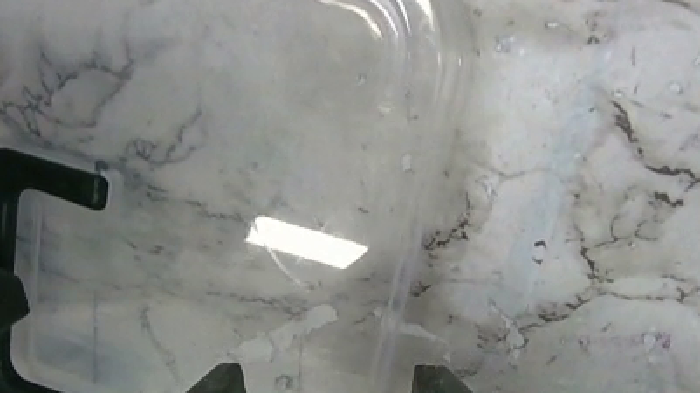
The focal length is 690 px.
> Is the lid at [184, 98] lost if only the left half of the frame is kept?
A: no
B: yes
A
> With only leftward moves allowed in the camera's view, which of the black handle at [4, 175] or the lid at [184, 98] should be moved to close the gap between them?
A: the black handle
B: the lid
B
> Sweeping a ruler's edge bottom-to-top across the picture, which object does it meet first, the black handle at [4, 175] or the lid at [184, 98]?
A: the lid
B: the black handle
B
